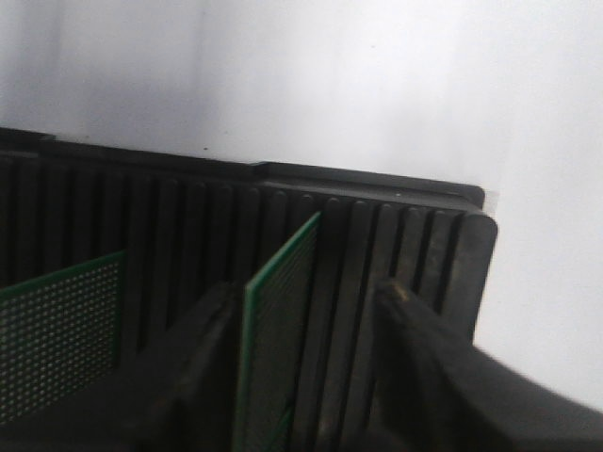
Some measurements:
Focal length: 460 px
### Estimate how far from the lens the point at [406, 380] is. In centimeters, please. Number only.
9.8

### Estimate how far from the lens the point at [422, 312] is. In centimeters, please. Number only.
10.6

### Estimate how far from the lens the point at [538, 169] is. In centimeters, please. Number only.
19.5

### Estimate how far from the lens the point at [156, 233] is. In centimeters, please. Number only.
16.2

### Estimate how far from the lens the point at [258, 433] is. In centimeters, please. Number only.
12.8

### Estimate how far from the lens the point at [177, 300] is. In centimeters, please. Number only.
16.6

